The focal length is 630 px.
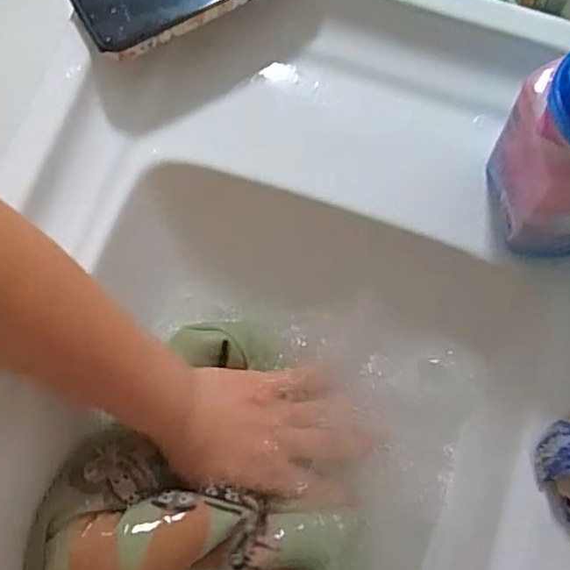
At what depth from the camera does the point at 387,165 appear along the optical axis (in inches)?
17.59

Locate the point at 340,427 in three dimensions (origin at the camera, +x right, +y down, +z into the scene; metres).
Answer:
(0.040, 0.102, 0.443)

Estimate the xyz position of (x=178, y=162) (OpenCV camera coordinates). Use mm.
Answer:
(-73, -82, 431)

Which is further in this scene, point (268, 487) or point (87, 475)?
point (268, 487)

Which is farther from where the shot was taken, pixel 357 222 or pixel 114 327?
pixel 357 222

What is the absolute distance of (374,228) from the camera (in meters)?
0.430

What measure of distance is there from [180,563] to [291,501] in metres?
0.088

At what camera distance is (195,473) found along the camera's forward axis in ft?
1.295

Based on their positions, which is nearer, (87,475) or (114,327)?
(114,327)

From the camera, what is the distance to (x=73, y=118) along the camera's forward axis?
16.34 inches

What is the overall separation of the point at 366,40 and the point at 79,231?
23.6cm

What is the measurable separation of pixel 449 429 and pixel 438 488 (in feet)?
0.141

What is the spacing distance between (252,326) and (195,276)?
0.188 feet

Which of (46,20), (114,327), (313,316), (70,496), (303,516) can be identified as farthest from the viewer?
(46,20)

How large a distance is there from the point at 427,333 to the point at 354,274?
0.223 ft

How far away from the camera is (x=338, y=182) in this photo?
0.445 meters

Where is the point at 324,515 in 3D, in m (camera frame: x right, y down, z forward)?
(0.027, 0.159, 0.422)

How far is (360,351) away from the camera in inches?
17.73

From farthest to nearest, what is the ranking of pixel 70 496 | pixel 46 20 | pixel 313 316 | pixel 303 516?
1. pixel 46 20
2. pixel 313 316
3. pixel 303 516
4. pixel 70 496

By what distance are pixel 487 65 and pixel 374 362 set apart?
212 mm

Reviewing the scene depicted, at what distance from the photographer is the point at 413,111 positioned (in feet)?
1.470

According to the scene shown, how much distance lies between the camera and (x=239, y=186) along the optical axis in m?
0.431

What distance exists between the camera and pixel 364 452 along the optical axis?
0.438 meters
